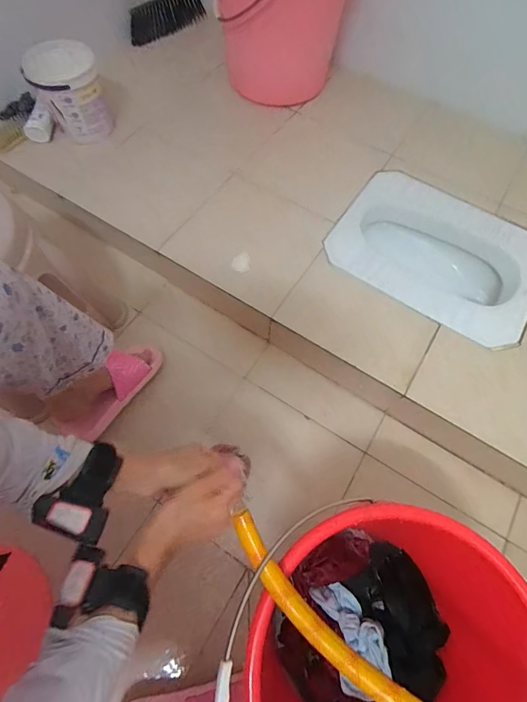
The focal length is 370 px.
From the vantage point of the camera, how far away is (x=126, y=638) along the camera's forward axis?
339mm

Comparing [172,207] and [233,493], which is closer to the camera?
[233,493]

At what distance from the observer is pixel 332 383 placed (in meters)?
0.80

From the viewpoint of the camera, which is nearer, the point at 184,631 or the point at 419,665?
the point at 419,665

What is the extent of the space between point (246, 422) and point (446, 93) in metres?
1.22

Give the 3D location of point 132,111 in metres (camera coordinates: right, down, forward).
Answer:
(-0.326, -0.598, 0.913)

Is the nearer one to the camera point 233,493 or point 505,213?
point 233,493

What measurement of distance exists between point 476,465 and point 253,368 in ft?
1.66

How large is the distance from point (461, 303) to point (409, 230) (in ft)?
0.73

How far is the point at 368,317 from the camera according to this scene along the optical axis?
2.514 ft

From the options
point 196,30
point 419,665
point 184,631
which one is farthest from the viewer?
point 196,30

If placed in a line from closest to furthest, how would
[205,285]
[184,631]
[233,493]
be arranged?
[233,493]
[184,631]
[205,285]

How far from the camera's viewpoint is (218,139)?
0.94 metres

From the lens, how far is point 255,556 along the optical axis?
39.7 cm

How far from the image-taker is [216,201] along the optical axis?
33.45 inches

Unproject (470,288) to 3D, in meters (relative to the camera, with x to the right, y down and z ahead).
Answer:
(0.461, -0.140, 0.808)

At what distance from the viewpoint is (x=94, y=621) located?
1.121 ft

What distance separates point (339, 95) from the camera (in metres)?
1.04

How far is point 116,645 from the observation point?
33.1 cm

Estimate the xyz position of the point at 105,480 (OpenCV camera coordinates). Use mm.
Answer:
(-167, 137, 395)

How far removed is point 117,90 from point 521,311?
41.39 inches

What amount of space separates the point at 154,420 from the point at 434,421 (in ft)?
1.93

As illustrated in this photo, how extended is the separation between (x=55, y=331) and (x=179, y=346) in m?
0.36
